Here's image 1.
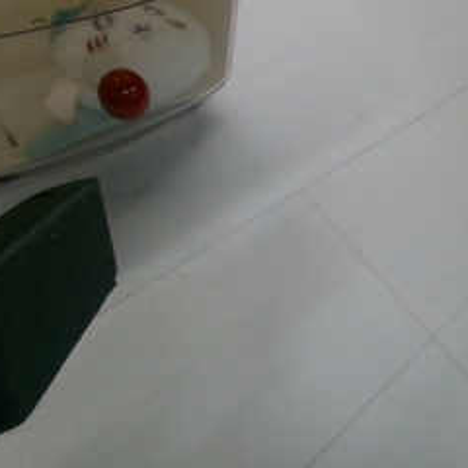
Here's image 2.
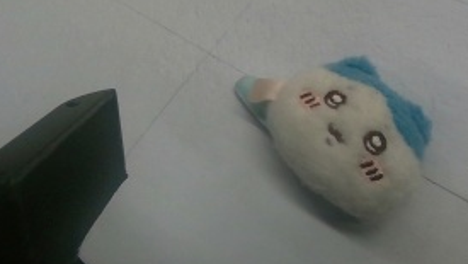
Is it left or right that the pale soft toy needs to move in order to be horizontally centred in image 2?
left
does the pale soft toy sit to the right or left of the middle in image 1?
left
